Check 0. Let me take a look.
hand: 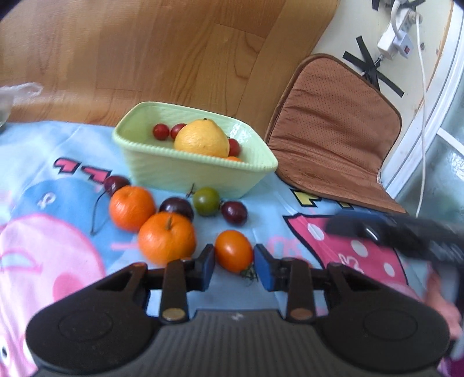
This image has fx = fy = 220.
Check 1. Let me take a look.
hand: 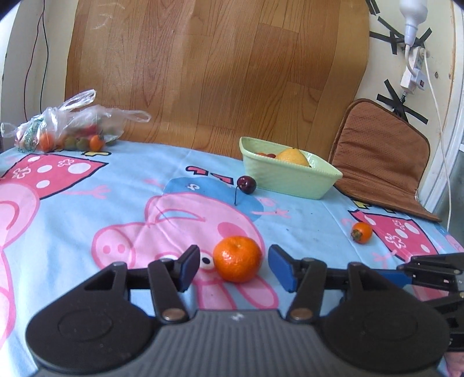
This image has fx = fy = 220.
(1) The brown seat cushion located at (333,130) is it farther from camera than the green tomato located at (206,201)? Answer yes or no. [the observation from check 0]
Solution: yes
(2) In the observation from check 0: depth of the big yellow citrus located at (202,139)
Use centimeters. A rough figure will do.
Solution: around 22 cm
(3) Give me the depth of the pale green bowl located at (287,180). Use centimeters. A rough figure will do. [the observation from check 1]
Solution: around 31 cm
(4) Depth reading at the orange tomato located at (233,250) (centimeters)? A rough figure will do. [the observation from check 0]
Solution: around 14 cm
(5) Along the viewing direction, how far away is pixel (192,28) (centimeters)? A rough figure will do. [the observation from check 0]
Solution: around 25 cm
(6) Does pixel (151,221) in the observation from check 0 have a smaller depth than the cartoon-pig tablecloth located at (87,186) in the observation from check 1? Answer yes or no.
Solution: yes
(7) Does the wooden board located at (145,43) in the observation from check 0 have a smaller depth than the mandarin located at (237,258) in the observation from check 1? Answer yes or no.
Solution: no
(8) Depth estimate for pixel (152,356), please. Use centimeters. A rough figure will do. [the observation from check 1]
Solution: around 4 cm
